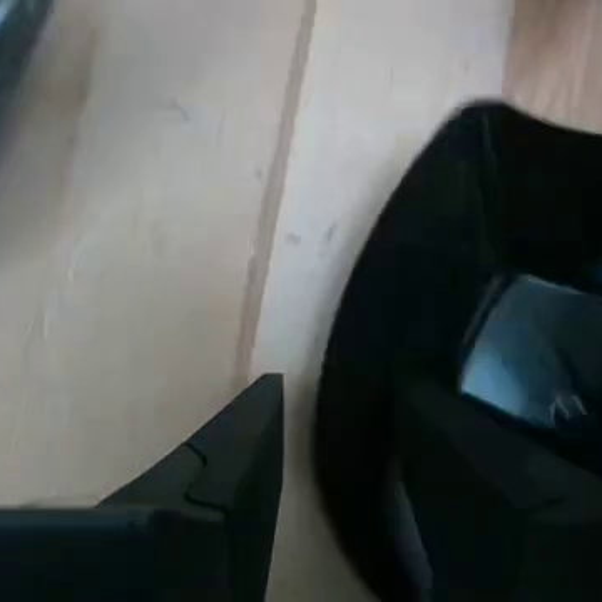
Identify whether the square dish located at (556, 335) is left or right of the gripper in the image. right
